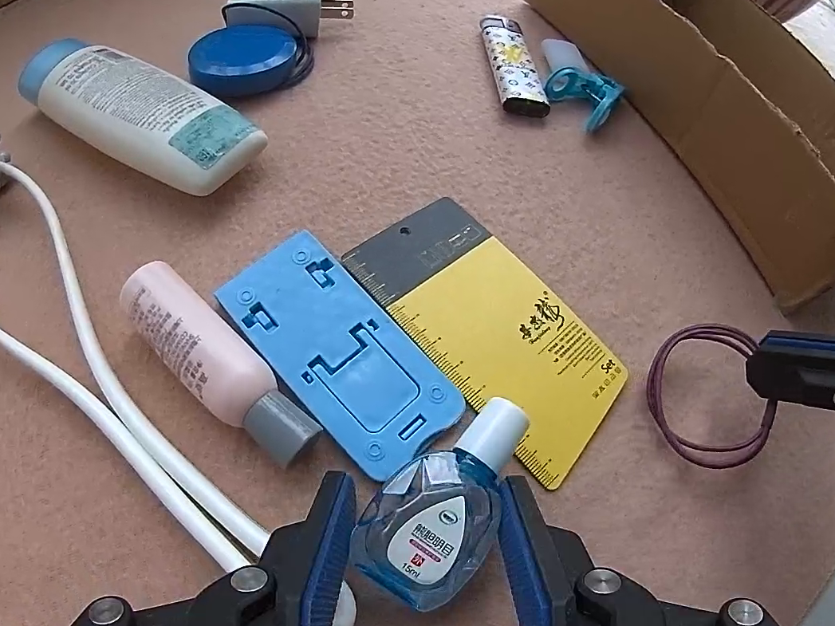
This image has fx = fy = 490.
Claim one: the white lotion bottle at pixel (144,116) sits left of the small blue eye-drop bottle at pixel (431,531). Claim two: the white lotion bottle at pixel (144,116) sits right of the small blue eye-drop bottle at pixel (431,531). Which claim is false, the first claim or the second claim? The second claim
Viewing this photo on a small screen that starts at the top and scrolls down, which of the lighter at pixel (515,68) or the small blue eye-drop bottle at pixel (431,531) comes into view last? The small blue eye-drop bottle
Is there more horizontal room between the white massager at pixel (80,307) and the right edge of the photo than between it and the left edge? Yes
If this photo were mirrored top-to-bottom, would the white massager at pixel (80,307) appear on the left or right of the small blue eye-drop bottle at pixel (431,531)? Left
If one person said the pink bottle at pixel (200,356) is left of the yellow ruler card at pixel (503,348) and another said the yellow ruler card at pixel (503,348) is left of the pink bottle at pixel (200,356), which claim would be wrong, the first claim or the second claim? The second claim
